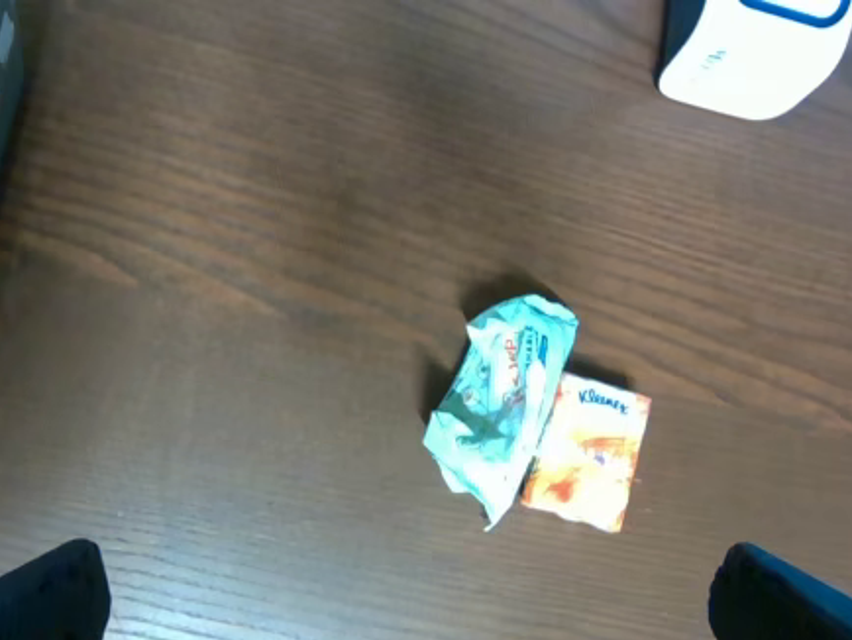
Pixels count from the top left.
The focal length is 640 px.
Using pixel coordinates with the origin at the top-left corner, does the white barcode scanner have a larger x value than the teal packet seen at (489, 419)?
yes

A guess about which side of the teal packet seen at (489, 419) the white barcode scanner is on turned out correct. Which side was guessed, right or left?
right

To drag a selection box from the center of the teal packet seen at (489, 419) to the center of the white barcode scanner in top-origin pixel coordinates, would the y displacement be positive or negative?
negative

